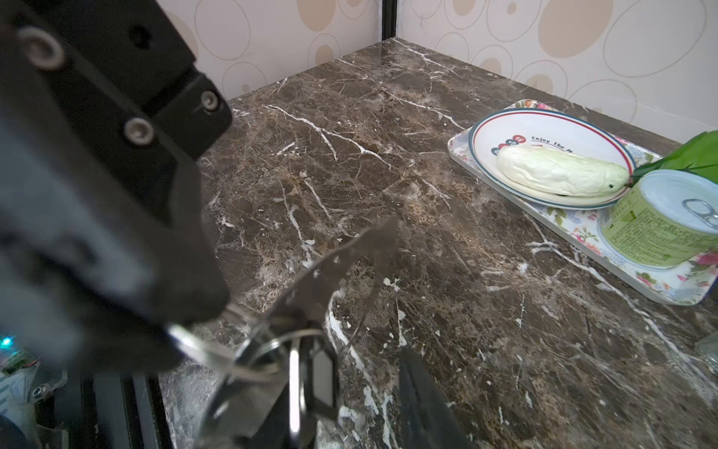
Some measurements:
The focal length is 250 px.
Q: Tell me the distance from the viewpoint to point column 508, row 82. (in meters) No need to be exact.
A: It's 0.51 metres away.
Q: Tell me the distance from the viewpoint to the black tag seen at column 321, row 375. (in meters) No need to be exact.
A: It's 0.08 metres away.
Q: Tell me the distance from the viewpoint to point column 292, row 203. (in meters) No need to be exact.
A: It's 0.34 metres away.
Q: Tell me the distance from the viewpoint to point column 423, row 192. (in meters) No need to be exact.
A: It's 0.34 metres away.
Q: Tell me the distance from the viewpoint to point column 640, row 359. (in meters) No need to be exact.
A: It's 0.22 metres away.
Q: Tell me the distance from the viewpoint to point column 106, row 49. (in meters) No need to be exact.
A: It's 0.07 metres away.
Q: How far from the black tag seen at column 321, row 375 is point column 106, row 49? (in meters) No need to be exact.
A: Straight line: 0.12 metres.
